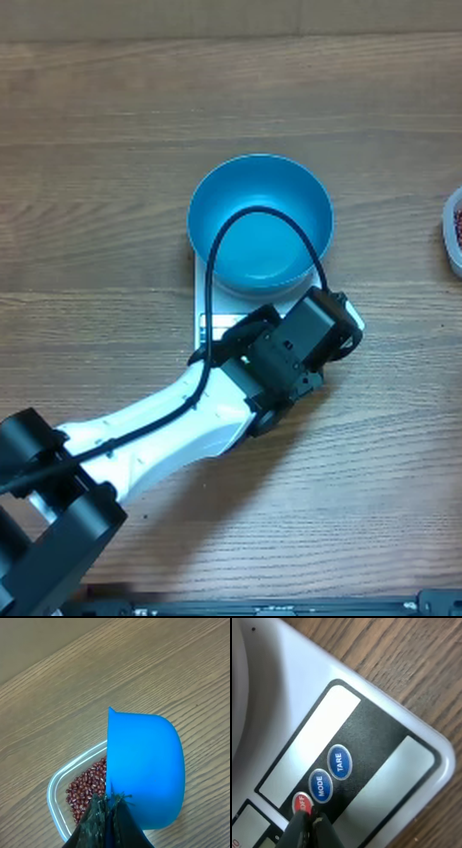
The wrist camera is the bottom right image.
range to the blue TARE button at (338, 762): 4.4 inches
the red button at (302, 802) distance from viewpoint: 4.6 inches
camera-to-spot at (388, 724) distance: 4.2 inches
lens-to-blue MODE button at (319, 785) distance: 4.5 inches
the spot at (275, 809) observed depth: 4.7 inches
